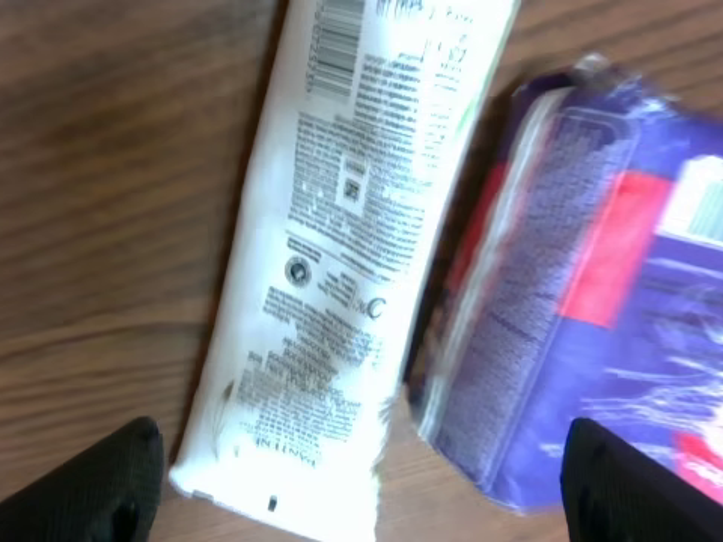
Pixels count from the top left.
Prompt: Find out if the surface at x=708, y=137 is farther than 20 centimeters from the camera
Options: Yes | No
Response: No

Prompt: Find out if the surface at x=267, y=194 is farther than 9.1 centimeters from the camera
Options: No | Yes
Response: Yes

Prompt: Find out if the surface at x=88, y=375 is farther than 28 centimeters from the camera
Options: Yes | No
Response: No

